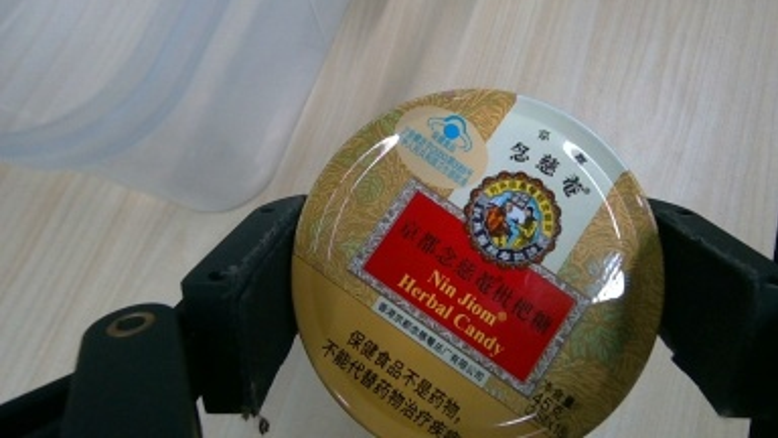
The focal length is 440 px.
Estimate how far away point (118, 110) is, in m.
0.10
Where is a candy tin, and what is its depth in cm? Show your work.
Pixel: (479, 256)
Opposite edges: (294, 263), (661, 263)
Size in the image = 661 - 294 = 367 px
Actual size ~ 6.8 cm
Distance = focal length * actual size / size in the image = 440 * 6.8 / 367 = 8.2 cm
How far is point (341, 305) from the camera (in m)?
0.08
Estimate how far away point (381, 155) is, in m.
0.08
